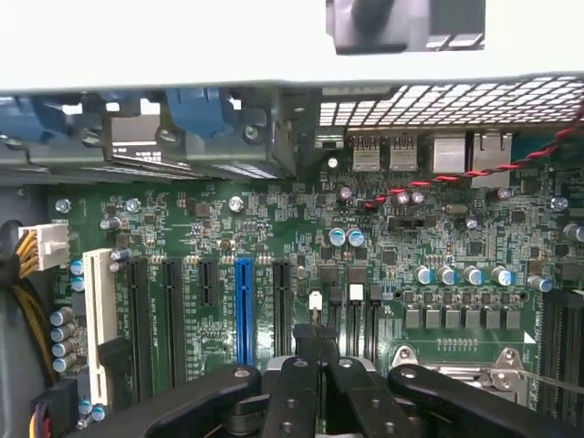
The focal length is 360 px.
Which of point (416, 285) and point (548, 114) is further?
point (416, 285)

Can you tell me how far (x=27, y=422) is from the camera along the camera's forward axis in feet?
0.659

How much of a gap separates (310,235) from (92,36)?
16.0 centimetres

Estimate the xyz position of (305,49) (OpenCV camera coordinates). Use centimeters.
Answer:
(0.2, -2.2, 4.5)

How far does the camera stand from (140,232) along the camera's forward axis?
205mm

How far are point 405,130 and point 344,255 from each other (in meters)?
0.074

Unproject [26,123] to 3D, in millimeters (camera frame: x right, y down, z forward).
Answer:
(-59, -22, 80)

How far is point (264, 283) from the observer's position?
0.203 metres

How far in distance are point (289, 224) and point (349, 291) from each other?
0.160 feet

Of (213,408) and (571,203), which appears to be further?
(571,203)

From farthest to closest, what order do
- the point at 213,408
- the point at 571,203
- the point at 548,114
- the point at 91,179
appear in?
the point at 571,203 → the point at 91,179 → the point at 548,114 → the point at 213,408

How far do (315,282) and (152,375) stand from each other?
0.111 metres

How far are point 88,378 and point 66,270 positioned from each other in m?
0.065

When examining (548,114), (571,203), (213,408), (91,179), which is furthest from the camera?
(571,203)

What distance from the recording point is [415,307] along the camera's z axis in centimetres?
19.4

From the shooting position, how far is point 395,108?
12.5 cm

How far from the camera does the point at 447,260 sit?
19.4 centimetres

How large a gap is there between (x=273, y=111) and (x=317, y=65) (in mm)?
43

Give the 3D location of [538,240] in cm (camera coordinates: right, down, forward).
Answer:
(13.3, 0.9, 19.1)

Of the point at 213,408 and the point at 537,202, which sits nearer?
the point at 213,408

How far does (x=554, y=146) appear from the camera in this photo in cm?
17.1

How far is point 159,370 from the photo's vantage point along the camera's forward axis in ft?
0.689

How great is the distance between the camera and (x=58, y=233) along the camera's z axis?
199mm
